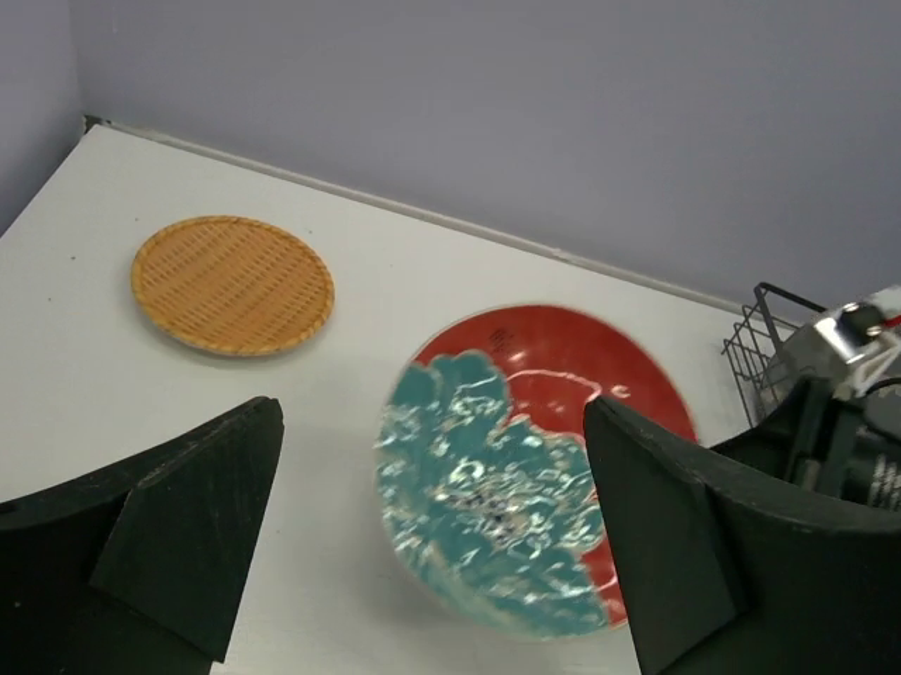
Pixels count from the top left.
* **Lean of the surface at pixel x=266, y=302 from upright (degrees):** 84
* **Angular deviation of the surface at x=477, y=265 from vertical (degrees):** 90
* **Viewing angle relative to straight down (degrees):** 47
